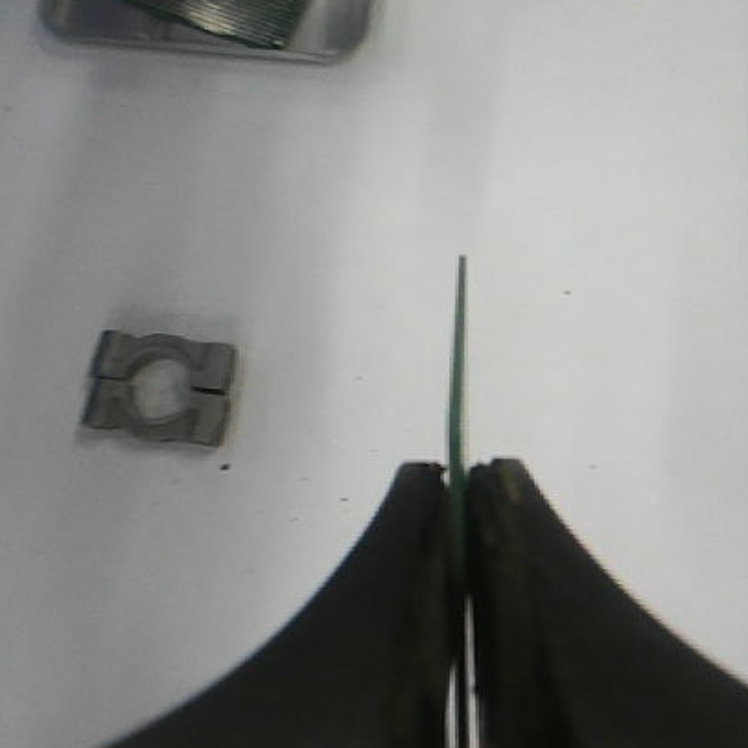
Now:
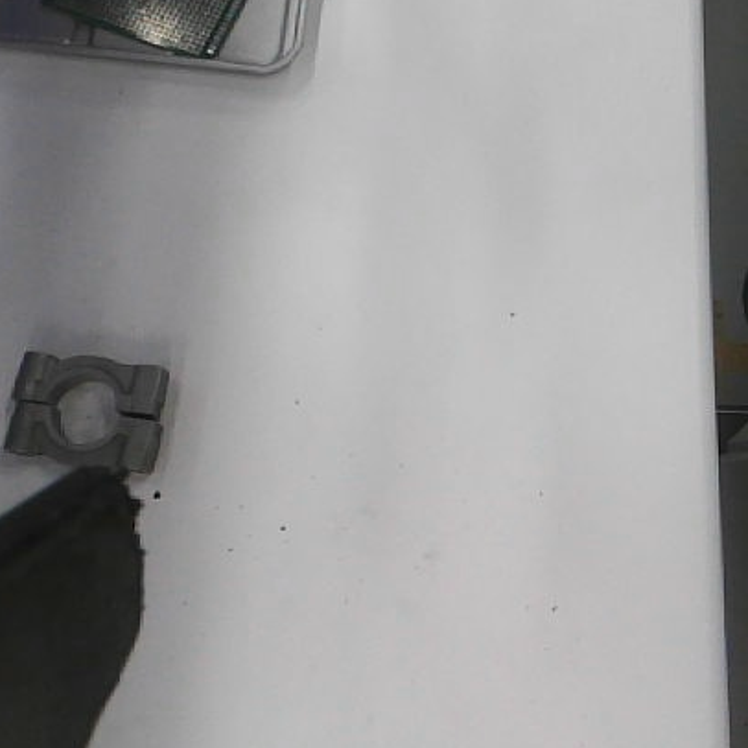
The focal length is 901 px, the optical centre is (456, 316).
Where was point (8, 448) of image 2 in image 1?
[86, 422]
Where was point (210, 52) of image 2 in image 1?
[278, 43]
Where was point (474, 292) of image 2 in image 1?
[528, 274]
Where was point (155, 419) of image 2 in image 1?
[224, 394]
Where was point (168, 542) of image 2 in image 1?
[240, 508]
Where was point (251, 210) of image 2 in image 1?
[315, 197]
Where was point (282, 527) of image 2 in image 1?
[343, 498]
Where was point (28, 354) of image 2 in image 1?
[105, 333]
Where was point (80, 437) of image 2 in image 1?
[153, 411]
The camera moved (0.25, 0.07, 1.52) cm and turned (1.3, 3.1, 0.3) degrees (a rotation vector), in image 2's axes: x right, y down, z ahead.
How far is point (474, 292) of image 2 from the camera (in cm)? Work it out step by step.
Same point in image 1: (528, 274)
Lens distortion: small
Without the rotation = (528, 274) rotated by (-1.3, -3.1, -0.3) degrees = (479, 294)
Shift in x = 479 - 474 = 5 px, too small to triangulate
Estimated depth ~ 36.7 cm
